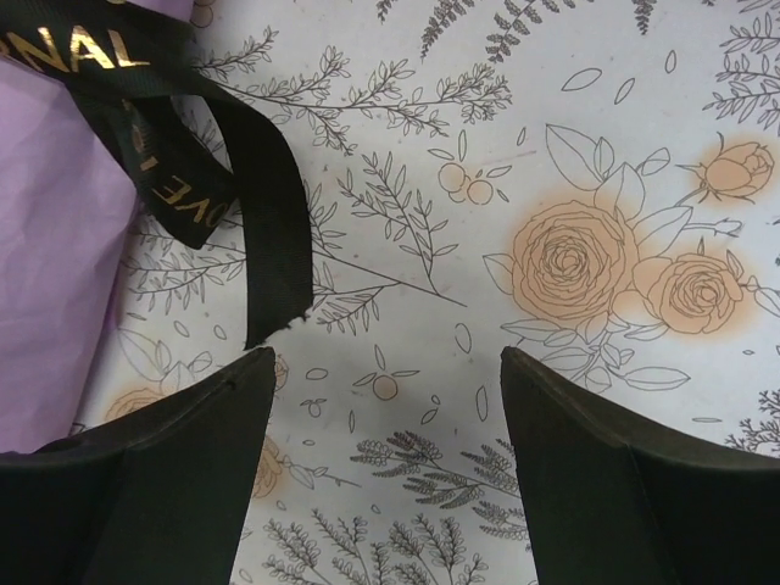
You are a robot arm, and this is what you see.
Suppose the black ribbon @ (115, 54) gets flicked horizontally so it leaves the picture as soon as possible. Does it go right or left?
left
If I nudge the black ribbon @ (115, 54) horizontally to increase its separation from the gripper, does it move right or left?
left
